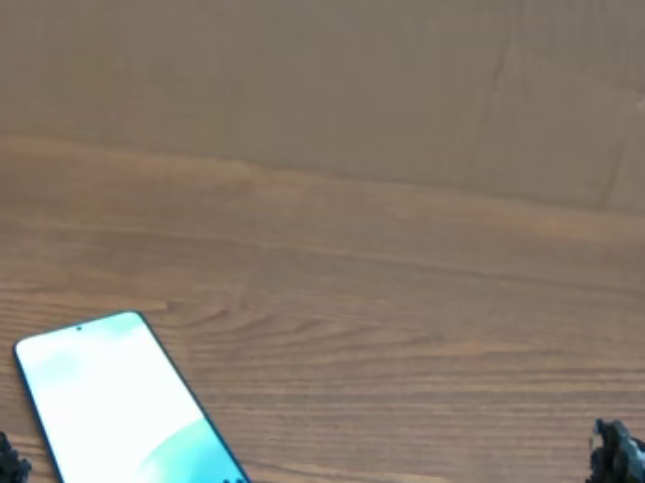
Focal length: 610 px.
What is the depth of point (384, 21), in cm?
55.5
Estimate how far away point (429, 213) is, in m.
0.569
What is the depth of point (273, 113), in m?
0.601
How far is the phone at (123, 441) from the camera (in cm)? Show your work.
Physical span: about 7.2 cm
Opposite edges: (56, 464), (205, 413)
Apparent span = sqrt((205 - 56)^2 + (464 - 413)^2) = 157 px
Distance = focal length * physical span / apparent span = 610 * 7.2 / 157 = 28.0 cm
